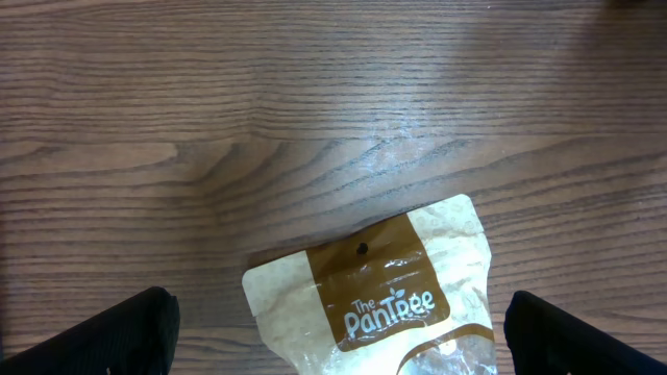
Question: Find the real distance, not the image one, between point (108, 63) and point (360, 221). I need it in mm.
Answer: The distance is about 187 millimetres.

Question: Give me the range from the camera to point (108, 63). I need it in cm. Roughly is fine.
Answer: 21 centimetres, roughly.

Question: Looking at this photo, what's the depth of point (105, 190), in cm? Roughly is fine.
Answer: I'd estimate 22 centimetres.

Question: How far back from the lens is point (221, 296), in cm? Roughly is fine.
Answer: It's about 22 centimetres away.

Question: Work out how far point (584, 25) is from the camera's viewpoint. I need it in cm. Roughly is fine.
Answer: The camera is 22 centimetres from point (584, 25).

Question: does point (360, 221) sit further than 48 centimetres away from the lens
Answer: no

